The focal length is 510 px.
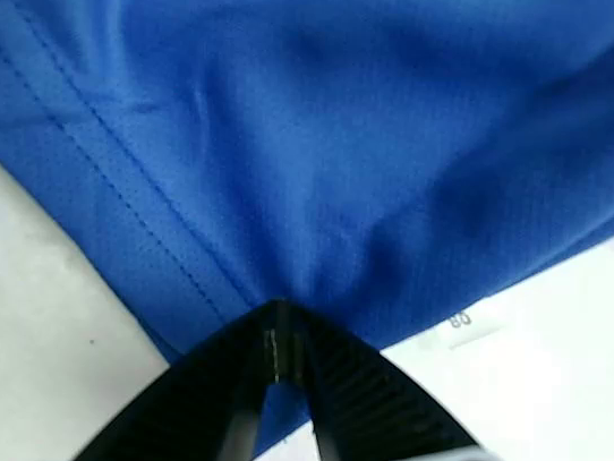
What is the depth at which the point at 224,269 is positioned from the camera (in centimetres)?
12.2

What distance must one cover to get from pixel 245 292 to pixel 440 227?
49 millimetres

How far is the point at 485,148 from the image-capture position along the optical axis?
0.119 meters

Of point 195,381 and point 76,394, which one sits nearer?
point 195,381

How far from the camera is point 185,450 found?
0.271ft

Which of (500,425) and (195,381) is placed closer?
(195,381)

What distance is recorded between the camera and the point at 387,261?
122 mm

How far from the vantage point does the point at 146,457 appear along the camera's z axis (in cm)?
8.1

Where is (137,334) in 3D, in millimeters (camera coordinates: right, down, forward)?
(-41, 25, 126)

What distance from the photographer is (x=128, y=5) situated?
0.352 ft

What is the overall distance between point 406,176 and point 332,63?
0.030 meters

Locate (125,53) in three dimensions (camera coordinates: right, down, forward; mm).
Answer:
(-39, -38, 110)

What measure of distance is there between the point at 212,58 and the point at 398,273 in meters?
0.064

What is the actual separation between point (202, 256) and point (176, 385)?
0.033 metres

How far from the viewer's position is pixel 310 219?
0.398 feet

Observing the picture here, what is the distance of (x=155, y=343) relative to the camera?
12.4 centimetres

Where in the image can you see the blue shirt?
(327,139)
